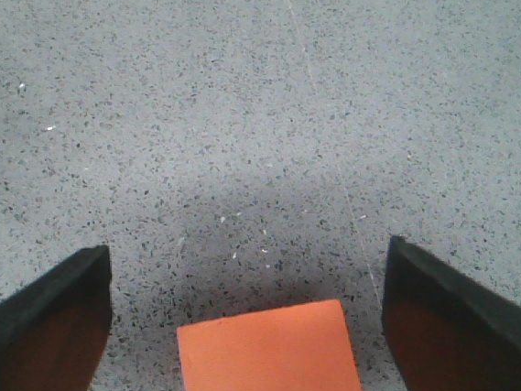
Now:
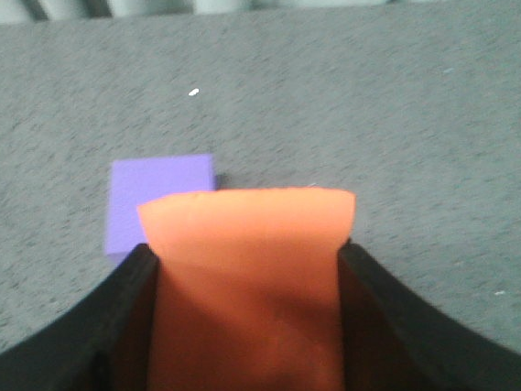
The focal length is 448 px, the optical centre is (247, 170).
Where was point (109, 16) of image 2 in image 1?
out of view
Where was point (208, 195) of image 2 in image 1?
moved
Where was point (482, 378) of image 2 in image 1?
on the gripper
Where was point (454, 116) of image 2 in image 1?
[243, 35]
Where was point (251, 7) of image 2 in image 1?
out of view
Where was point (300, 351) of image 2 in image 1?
out of view
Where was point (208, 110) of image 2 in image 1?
out of view
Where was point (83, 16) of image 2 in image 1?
out of view
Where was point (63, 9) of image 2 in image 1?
out of view
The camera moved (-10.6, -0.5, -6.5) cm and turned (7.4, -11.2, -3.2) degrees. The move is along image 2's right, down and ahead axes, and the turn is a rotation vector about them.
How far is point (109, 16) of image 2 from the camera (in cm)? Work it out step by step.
Same point in image 1: out of view, so can't triangulate
Depth ≈ 44.7 cm
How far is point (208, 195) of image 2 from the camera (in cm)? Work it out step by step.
Same point in image 1: it moved, so can't triangulate
Depth ≈ 11.1 cm
